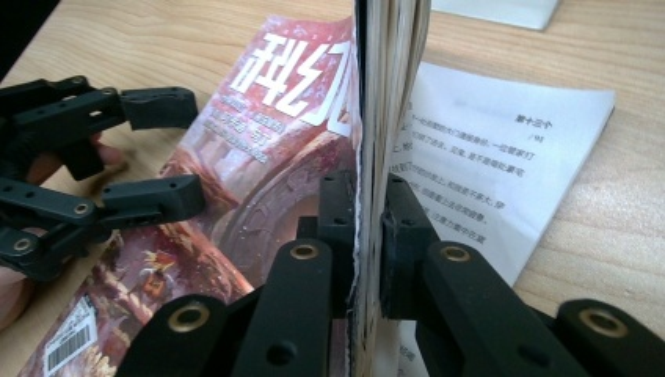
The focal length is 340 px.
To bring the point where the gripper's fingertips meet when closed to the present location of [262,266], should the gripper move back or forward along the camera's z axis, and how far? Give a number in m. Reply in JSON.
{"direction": "forward", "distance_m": 0.038}

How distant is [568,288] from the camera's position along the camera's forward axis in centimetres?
11.3

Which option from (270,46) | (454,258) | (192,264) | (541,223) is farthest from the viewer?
(270,46)

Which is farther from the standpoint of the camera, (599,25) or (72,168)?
(72,168)

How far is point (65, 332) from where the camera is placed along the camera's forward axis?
0.620 ft

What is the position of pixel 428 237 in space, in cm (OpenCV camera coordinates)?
(2.2, 1.1, 7.8)

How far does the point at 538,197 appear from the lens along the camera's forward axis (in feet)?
0.410

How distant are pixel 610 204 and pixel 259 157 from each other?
0.146 m

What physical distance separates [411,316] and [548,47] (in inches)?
5.08

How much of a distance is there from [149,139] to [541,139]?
227 mm

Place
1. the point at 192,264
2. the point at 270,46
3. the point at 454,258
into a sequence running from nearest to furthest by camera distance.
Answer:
the point at 454,258
the point at 192,264
the point at 270,46

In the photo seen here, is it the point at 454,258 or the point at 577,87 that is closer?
the point at 454,258

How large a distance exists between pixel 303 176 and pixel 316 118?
0.031 m

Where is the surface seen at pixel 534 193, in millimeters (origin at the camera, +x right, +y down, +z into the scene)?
(75, 2, 126)

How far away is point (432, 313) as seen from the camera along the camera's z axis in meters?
0.069

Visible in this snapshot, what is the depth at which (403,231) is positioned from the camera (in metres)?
0.076

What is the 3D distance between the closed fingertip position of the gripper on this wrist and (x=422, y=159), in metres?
0.050

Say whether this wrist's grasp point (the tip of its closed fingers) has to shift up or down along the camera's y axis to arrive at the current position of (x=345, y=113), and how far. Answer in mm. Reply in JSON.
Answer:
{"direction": "up", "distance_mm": 41}

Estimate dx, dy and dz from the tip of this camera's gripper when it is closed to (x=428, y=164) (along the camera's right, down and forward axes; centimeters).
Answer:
(3.3, -1.7, 3.3)

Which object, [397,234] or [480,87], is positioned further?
[480,87]

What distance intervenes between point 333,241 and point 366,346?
30 mm

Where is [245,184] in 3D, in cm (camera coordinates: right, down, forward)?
(-4.4, -0.2, 17.2)

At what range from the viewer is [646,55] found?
12.6cm

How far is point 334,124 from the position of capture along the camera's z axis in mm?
161

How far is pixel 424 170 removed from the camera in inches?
5.73

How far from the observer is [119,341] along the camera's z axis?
17.1cm

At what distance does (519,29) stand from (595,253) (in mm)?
99
